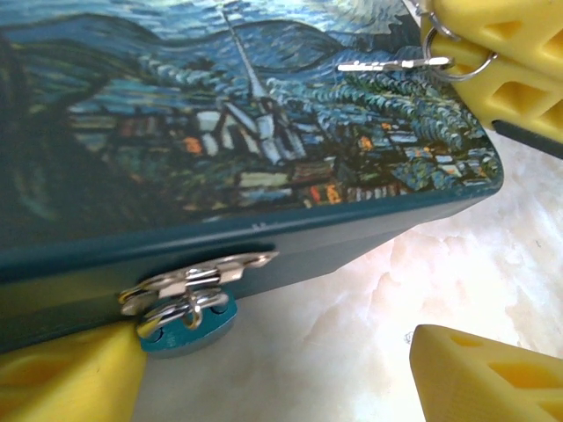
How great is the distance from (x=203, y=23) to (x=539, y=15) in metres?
0.07

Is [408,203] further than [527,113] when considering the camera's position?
No

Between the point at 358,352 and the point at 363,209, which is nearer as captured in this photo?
the point at 363,209

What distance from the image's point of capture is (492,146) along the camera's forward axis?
91 millimetres

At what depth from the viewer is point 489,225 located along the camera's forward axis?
0.22m

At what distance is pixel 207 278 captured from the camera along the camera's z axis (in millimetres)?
65

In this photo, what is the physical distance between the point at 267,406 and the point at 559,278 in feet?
0.75

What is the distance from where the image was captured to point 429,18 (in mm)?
80

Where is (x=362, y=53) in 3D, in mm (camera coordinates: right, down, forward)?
(21, -39, 83)

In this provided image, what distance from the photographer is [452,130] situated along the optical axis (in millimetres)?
85

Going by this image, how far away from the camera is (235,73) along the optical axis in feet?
0.21

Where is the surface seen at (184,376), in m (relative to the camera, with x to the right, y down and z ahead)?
(-0.027, 0.049, 0.103)

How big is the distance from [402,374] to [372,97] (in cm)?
11.3

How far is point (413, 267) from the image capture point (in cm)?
16.9

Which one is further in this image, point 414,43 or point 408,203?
point 414,43

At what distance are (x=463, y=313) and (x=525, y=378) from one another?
10.8 cm

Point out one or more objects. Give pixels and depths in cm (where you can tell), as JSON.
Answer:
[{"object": "tiny teal padlock", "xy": [189, 323]}, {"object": "silvery hasp", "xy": [198, 280], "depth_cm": 6.4}, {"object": "key", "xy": [396, 63], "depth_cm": 8.6}]

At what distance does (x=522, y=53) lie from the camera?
7.6 centimetres
